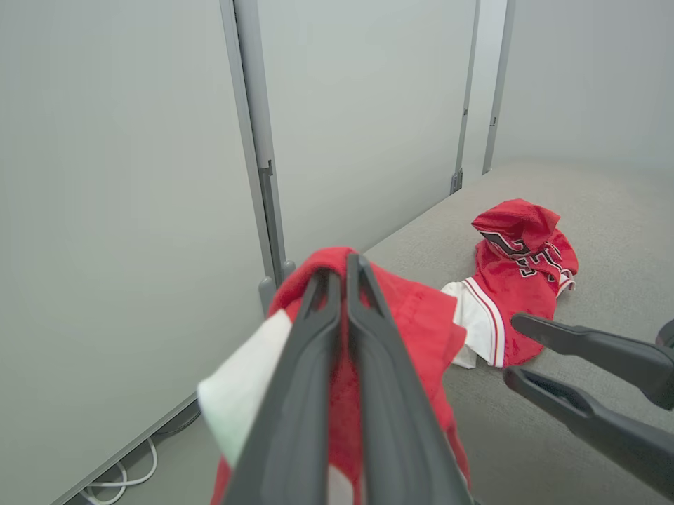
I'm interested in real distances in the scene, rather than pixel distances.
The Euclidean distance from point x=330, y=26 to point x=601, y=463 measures 881 mm.
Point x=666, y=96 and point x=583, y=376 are 1128 mm apart.
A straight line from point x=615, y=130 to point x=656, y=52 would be 246 mm long.
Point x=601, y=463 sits 345 mm from the camera.
